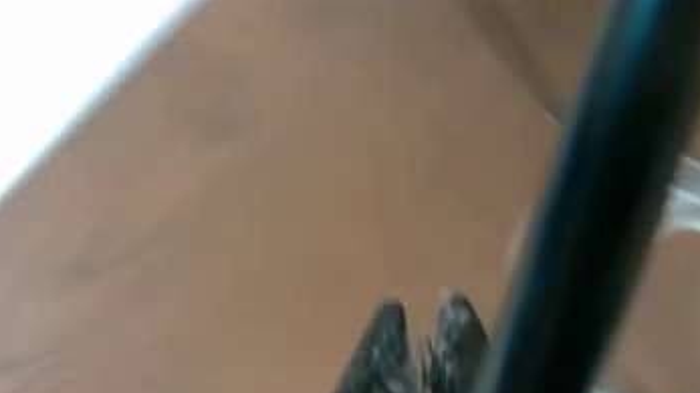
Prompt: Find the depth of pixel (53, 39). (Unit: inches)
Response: 16.8

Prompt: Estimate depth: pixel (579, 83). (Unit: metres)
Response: 0.269

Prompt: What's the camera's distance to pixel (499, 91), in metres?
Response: 0.291

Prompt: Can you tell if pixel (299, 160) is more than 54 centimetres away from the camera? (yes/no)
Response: No

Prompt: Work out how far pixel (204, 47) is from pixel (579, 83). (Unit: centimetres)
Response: 21.9

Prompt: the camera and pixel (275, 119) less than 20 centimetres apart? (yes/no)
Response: No

